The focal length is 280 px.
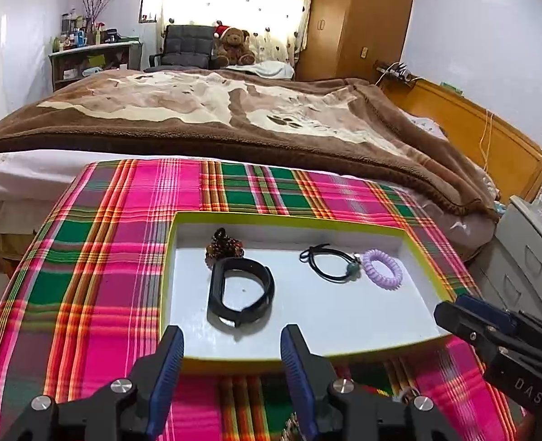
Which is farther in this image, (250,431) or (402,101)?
(402,101)

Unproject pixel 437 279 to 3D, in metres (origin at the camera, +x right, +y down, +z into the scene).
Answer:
(0.188, 0.058, 0.268)

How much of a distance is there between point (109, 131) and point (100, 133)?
0.021 metres

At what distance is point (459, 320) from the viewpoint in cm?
14.6

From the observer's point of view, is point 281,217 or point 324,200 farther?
point 324,200

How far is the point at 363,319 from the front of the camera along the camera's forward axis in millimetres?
240

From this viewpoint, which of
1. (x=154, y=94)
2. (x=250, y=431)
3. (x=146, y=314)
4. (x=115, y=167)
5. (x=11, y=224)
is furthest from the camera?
(x=154, y=94)

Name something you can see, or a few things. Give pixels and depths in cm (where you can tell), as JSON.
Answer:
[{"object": "grey drawer cabinet", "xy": [538, 257]}, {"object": "black cord bracelet", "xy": [330, 260]}, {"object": "brown beaded ornament", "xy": [224, 247], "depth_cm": 24.8}, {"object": "brown blanket", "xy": [217, 129], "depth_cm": 56.2}, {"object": "plaid cloth", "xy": [99, 310], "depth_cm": 18.2}, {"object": "purple coil tie", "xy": [382, 267]}]

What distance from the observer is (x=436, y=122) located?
143.9 cm

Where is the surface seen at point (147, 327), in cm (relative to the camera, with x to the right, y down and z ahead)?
(-9.3, 8.0, 18.5)

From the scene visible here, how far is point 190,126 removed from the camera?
55.3 cm

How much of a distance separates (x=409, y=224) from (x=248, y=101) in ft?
2.953

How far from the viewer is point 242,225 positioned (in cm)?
27.9

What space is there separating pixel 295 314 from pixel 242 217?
0.107 metres

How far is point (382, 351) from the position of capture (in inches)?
7.26

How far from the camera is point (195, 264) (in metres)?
0.248

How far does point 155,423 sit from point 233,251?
0.647 ft

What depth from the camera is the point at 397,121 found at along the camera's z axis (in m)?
1.240
